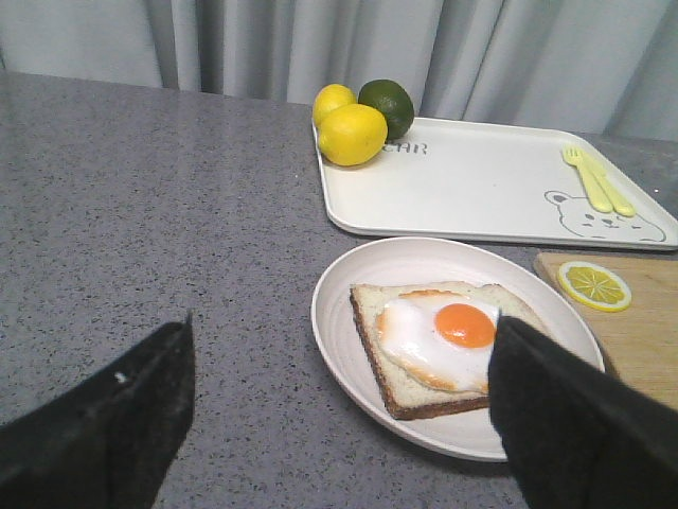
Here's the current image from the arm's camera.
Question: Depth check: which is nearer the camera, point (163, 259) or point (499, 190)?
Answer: point (163, 259)

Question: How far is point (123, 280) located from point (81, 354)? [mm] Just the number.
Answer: 71

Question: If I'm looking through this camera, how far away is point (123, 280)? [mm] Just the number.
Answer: 383

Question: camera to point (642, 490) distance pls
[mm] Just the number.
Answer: 67

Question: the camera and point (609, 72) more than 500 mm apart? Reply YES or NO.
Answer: YES.

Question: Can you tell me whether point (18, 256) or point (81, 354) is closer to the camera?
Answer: point (81, 354)

